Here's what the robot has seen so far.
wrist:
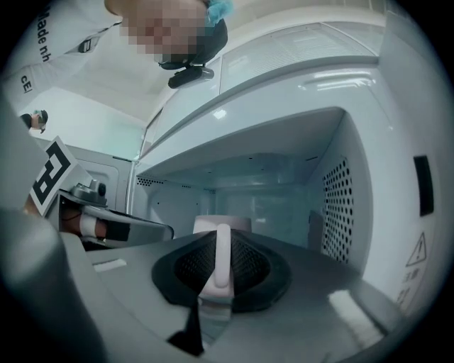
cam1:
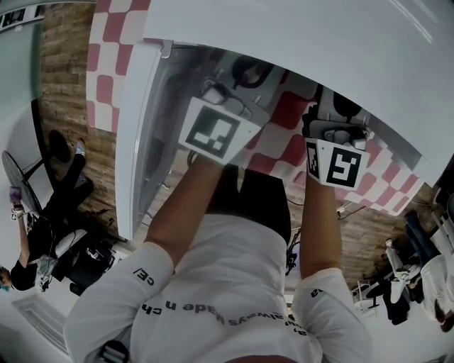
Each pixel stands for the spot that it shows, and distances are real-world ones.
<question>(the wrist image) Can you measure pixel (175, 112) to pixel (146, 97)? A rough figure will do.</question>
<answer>2.4 m</answer>
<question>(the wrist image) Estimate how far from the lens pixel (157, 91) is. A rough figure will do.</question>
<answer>2.2 m</answer>
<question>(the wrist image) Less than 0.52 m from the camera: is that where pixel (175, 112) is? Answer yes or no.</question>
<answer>No</answer>
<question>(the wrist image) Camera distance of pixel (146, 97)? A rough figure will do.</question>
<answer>2.1 m</answer>
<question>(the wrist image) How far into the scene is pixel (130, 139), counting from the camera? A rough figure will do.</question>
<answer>1.8 m</answer>
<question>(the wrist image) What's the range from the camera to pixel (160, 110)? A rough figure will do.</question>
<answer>1.7 m</answer>
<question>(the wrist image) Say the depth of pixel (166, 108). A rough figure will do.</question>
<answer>1.4 m</answer>
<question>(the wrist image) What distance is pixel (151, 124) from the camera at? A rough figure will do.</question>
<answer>2.0 m</answer>
